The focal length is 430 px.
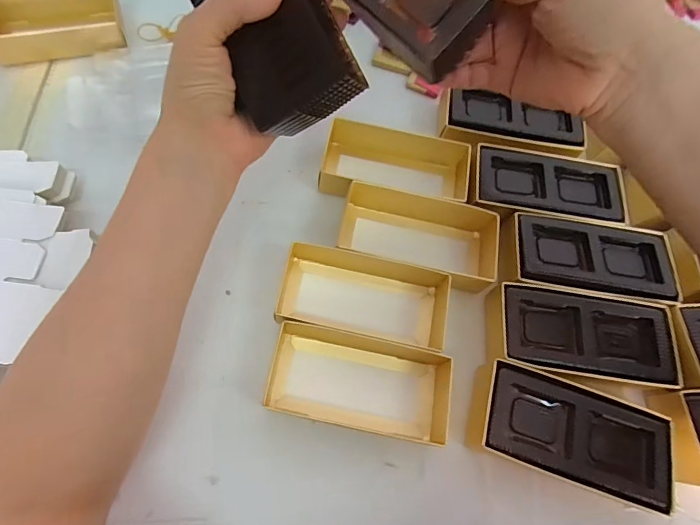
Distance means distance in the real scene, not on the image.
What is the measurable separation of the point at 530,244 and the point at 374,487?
0.200 meters

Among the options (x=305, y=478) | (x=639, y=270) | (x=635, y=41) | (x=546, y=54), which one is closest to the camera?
(x=635, y=41)

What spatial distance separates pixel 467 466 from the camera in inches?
11.51

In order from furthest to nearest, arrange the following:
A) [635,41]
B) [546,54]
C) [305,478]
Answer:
[305,478] > [546,54] > [635,41]

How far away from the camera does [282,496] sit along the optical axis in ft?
0.874

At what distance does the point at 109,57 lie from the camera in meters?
0.372

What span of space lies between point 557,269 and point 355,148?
0.601 feet

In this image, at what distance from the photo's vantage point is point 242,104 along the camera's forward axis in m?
0.246

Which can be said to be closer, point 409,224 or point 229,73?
point 229,73

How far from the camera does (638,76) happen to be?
0.220 m

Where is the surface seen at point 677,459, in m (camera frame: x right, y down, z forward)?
(0.206, 0.125, 0.294)

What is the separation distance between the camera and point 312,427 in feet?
0.939

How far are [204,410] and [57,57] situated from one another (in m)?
0.348

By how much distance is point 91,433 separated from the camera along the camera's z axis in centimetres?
20.0

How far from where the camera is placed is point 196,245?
24.6cm

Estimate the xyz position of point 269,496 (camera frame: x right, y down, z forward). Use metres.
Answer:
(-0.051, 0.147, 0.265)

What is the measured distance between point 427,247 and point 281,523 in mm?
222

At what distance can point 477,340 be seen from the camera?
324 millimetres

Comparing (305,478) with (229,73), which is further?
(305,478)

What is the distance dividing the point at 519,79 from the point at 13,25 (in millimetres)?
448

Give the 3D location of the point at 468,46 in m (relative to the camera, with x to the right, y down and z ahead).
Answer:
(0.066, -0.123, 0.252)

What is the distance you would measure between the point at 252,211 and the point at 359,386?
159 mm

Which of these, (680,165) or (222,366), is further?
(222,366)
